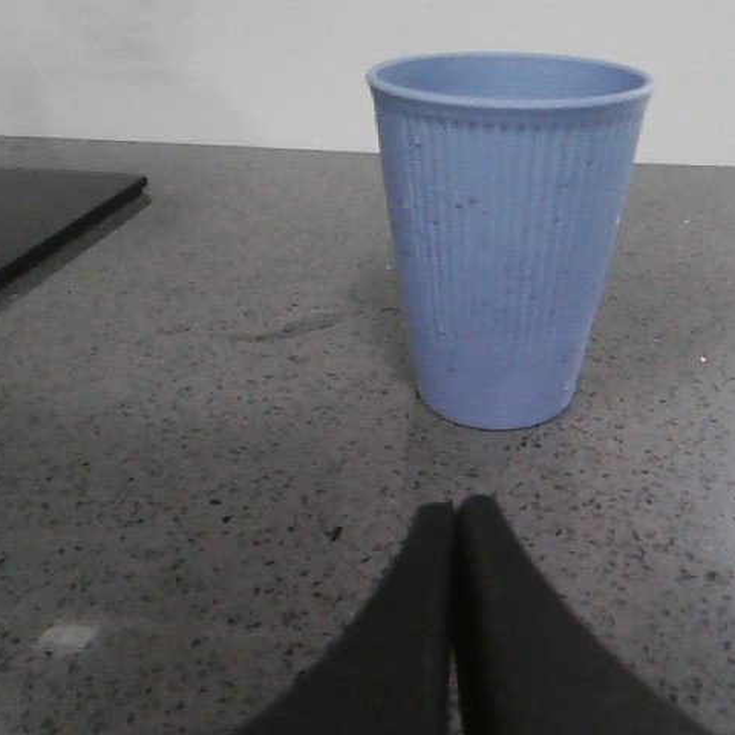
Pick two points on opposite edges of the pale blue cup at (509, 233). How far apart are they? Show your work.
Physical size ≈ 12.8 cm
Edge pixels: (509, 54), (509, 429)
Size in the image = 429 − 54 = 375 px
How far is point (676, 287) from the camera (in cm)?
35.6
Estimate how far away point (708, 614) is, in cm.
18.5
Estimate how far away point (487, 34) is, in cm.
51.3
